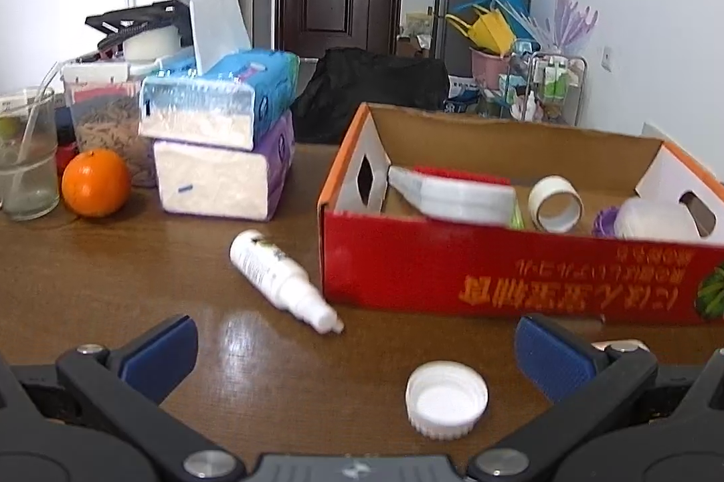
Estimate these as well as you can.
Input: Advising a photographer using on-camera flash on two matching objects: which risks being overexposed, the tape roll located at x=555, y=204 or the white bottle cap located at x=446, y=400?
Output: The white bottle cap.
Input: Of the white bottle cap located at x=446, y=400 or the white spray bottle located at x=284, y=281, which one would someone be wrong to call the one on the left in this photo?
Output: The white bottle cap.
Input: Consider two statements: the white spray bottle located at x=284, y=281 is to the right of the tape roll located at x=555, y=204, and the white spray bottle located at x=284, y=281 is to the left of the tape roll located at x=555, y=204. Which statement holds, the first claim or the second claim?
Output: The second claim.
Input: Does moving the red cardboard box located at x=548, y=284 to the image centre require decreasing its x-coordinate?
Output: Yes.
